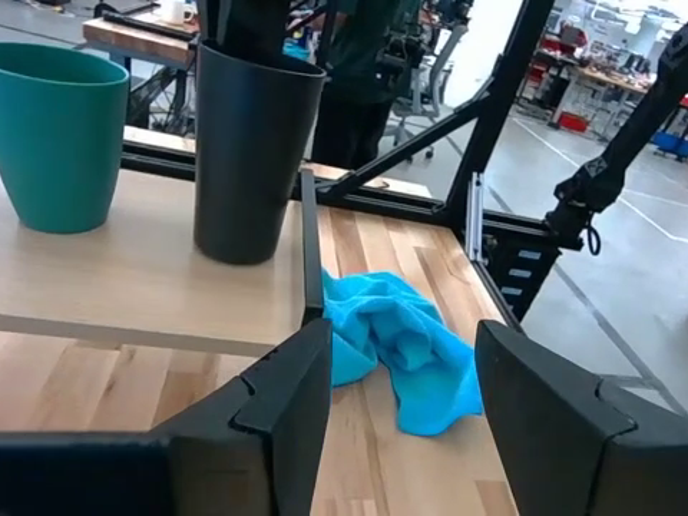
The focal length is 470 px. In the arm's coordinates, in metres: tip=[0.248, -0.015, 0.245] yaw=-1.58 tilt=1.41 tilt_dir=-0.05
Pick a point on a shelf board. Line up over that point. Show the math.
Shelf board: at (109, 294)
Where the gripper would land: below the image
Gap right in the image ≈ -0.136 m
Gap up in the image ≈ 0.135 m
Image right, in the arm's axes = (cos(yaw), sin(yaw)) = (cos(-1.58), sin(-1.58)) = (-0.009, -1.000)
Image up, in the arm's axes = (-sin(yaw), cos(yaw)) = (1.000, -0.009)
Move = gap right × image right + gap up × image up = -0.136 × (-0.009, -1.000) + 0.135 × (1.000, -0.009) = (0.136, 0.135) m
New position = tip + move = (0.248, -0.015) + (0.136, 0.135) = (0.384, 0.120) m
Length of the move = √(0.136² + 0.135²) = 0.192 m
Already lined up (within 0.02 m)? 0.192 ≥ 0.02, so no
